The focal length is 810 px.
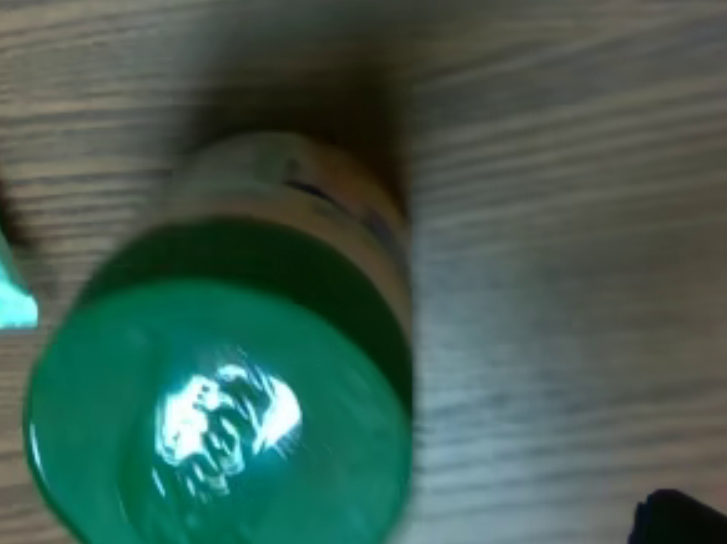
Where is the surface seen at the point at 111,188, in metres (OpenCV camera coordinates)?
(-0.064, -0.021, 0.199)

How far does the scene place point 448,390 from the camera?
8.70 inches

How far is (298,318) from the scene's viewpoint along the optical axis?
118 mm

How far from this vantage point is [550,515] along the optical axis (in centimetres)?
23.7

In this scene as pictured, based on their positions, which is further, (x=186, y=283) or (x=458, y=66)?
(x=458, y=66)

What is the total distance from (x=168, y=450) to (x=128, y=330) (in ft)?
0.067

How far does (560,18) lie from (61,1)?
0.371ft

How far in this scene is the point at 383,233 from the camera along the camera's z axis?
0.164m

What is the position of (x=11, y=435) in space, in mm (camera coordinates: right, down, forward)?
(-106, 50, 235)

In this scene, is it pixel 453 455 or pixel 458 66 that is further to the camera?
pixel 453 455

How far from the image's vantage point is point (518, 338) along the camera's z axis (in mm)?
214

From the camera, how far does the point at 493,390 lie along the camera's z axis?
0.723ft

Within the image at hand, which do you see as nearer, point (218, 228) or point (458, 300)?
point (218, 228)

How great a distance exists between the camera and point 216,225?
0.128 meters

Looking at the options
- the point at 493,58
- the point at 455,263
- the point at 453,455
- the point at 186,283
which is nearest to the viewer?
the point at 186,283

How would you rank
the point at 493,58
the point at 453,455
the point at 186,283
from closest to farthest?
the point at 186,283
the point at 493,58
the point at 453,455

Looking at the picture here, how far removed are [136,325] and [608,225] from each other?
0.404 ft

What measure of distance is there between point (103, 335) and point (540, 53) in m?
0.116

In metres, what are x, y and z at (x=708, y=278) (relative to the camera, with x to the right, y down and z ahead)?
(0.080, 0.001, 0.205)

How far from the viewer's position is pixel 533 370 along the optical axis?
0.217 meters

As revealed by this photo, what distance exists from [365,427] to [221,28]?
0.104m

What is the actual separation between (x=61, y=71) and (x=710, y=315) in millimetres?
168

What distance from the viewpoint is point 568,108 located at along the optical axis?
0.188 m
